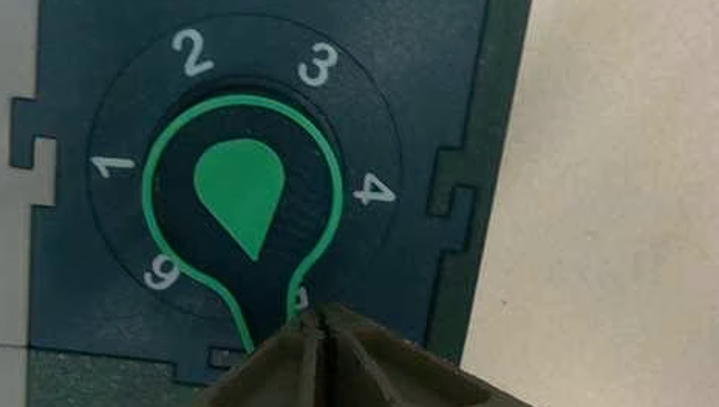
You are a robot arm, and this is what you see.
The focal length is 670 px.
Query: How far is the surface at 310,56 from the surface at 39,71? (in cm) Roughly is fine. Digits only.
Result: 6
Query: How far is the surface at 79,400 from me, looking through this camera? (in cm) Roughly is fine. Digits only.
Result: 16
Query: Depth comparison between the surface at 56,365 and the surface at 339,395: which is farther?
Result: surface at 56,365
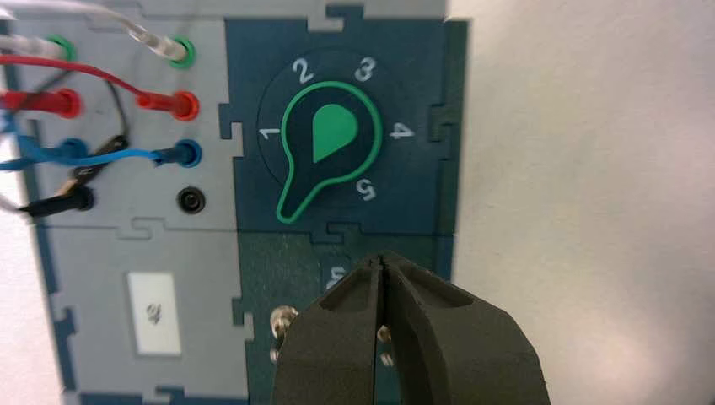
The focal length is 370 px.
Query: How far is the surface at 554,169 from the surface at 644,235? (in cm) Roughly is fine. Digits only.
Result: 9
Query: How far is the surface at 104,388 from me, looking through this camera? (in cm) Roughly is fine. Digits only.
Result: 21
Query: Depth comparison between the surface at 276,35 and the surface at 644,235: which is farther?
Result: surface at 644,235
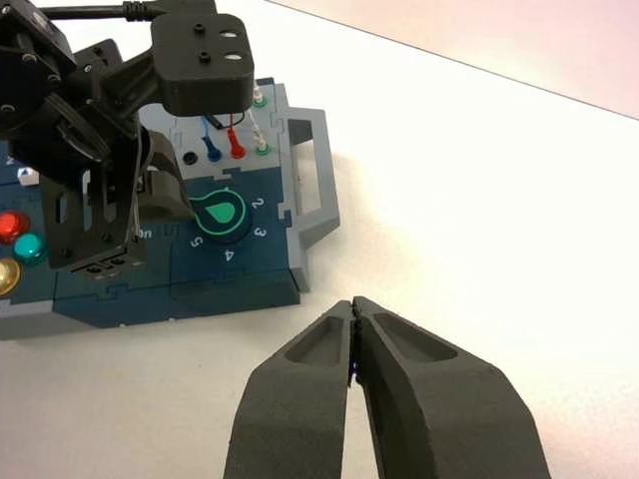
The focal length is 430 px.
Query: How far is the surface at 133,144 from the surface at 499,79? (in cm) Roughly is fine. Digits only.
Result: 45
Query: How far is the surface at 180,53 from me, looking through this camera? (in cm) Roughly is fine. Digits only.
Result: 20
Query: Depth comparison between the surface at 133,144 and the surface at 125,432: which is farther?
Result: surface at 125,432
